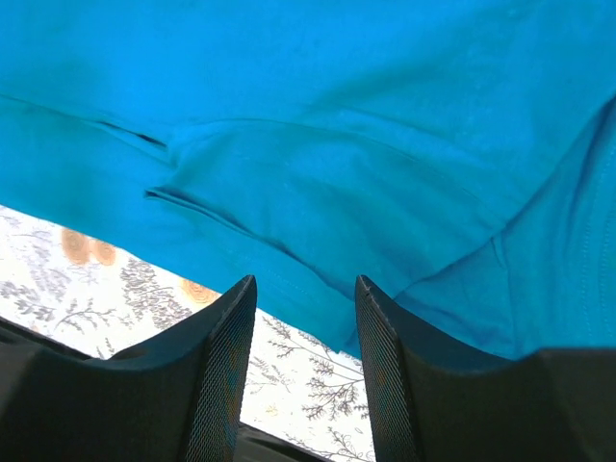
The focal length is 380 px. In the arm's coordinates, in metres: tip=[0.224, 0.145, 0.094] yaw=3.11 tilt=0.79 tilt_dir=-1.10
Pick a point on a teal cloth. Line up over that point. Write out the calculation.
Teal cloth: pixel (420, 146)
Going straight down, the gripper lands at: (367, 243)
Offset right in the image ≈ 0.027 m
Offset up in the image ≈ 0.055 m
Image right, in the arm's axes = (cos(yaw), sin(yaw)) = (cos(3.11), sin(3.11)) = (-1.000, 0.032)
Image up, in the arm's axes = (-sin(yaw), cos(yaw)) = (-0.032, -1.000)
Move = offset right × image right + offset up × image up = 0.027 × (-1.000, 0.032) + 0.055 × (-0.032, -1.000) = (-0.029, -0.054) m
Goal = tip + move = (0.224, 0.145) + (-0.029, -0.054) = (0.195, 0.091) m
Length of the move = √((-0.029)² + (-0.054)²) = 0.061 m
Lined up already (within 0.02 m)? 0.061 ≥ 0.02, so no
